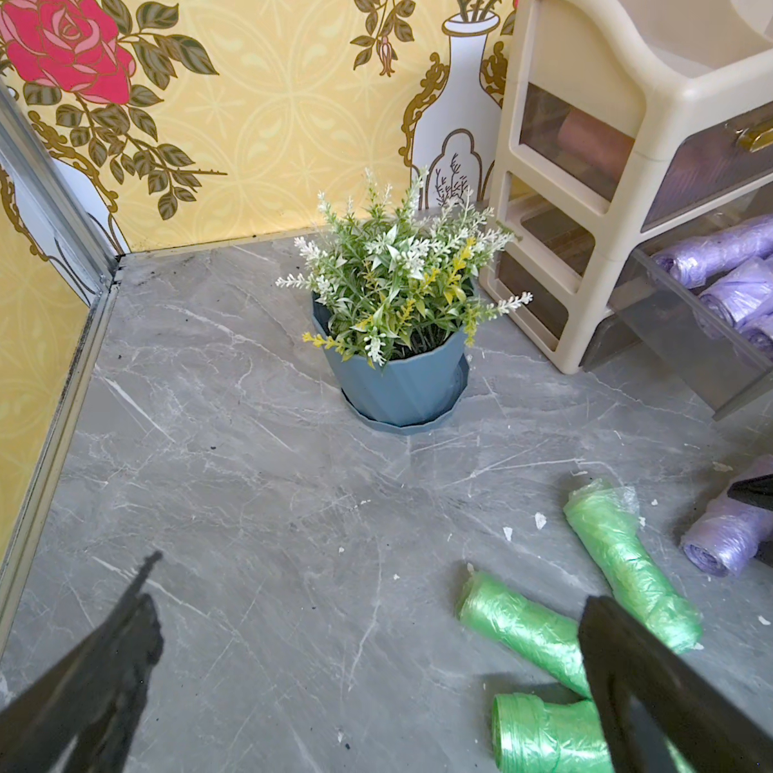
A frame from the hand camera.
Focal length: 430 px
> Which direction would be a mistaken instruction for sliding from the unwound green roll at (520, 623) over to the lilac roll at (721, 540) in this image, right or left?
left
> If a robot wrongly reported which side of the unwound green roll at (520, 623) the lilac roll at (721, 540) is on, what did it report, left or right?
left
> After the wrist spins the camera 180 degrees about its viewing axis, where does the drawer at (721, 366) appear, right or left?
left
